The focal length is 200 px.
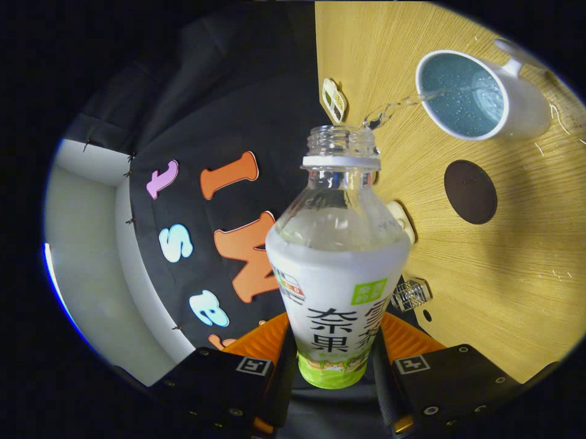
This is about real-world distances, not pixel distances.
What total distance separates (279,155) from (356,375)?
30.03 inches

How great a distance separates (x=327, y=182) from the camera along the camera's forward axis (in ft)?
0.241

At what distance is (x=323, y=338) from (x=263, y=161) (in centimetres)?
74.9

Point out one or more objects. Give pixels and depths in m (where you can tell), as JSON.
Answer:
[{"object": "cup", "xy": [475, 94]}, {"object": "table", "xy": [524, 268]}, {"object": "bottle", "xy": [338, 268], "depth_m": 0.060}, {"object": "dark coaster", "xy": [470, 191], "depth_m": 0.175}]

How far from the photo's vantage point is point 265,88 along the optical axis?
0.779 metres

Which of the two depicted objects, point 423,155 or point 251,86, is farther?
point 251,86

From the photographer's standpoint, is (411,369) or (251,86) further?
(251,86)

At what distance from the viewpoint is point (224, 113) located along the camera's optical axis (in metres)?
0.813

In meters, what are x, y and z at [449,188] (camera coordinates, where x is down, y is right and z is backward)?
(-0.055, 0.215, -0.215)

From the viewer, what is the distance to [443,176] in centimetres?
21.9

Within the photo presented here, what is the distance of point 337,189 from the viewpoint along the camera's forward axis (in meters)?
0.073

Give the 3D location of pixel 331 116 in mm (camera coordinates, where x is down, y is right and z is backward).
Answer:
(-396, 110, -578)

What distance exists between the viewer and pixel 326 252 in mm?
63

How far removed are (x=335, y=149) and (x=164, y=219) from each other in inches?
39.82

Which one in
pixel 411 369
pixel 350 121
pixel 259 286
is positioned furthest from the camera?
pixel 259 286

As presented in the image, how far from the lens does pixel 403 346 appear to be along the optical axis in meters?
0.071

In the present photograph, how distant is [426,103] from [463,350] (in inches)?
7.94

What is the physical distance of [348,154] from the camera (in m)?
0.069
